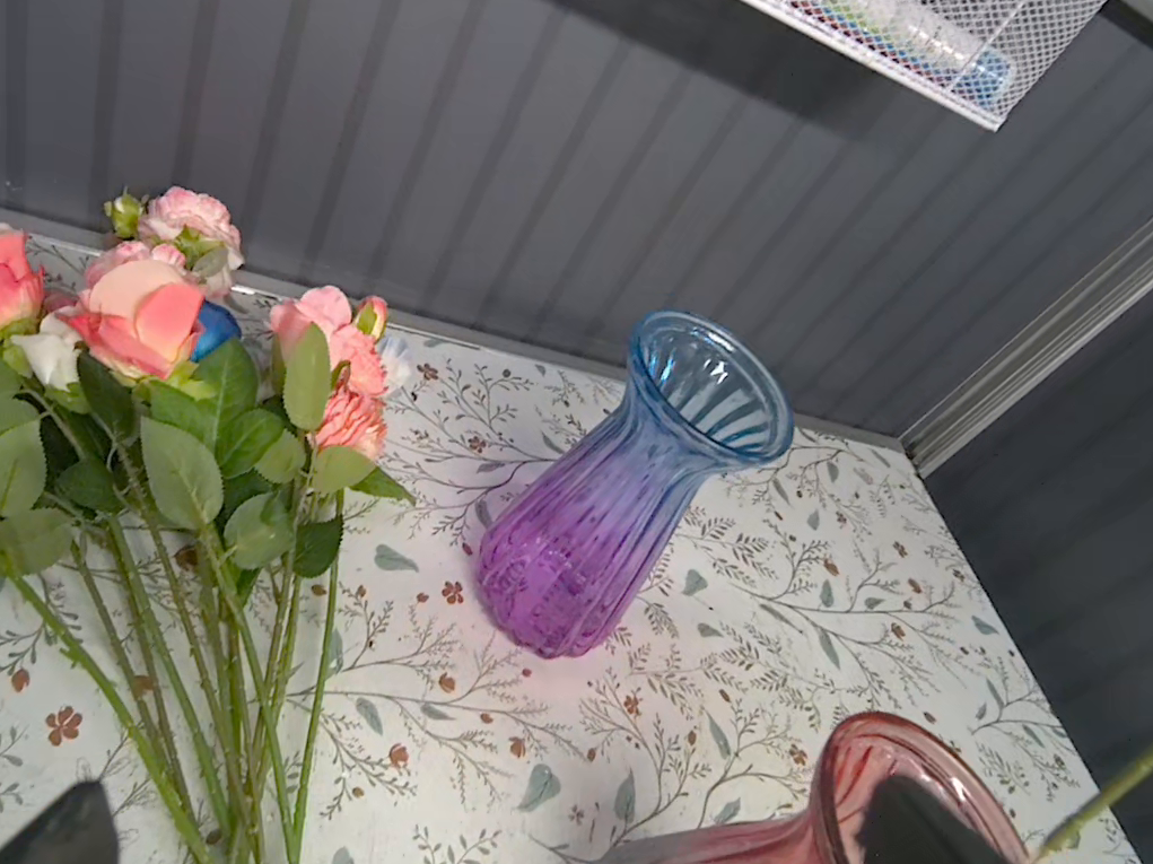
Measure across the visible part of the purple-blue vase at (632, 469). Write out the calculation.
Physical span ≈ 22.4 cm
Endpoints: (490, 616), (749, 350)
Span in the image = √((749 − 490)² + (616 − 350)²) = 371 px
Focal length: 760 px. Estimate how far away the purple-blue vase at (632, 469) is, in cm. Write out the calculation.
Depth = focal length × physical span / span in the image = 760 × 22.4 / 371 = 45.9 cm
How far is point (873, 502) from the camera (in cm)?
80.4
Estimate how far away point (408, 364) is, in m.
0.643
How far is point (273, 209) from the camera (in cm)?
62.7
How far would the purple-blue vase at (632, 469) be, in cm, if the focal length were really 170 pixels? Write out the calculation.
Depth = focal length × physical span / span in the image = 170 × 22.4 / 371 = 10.3 cm
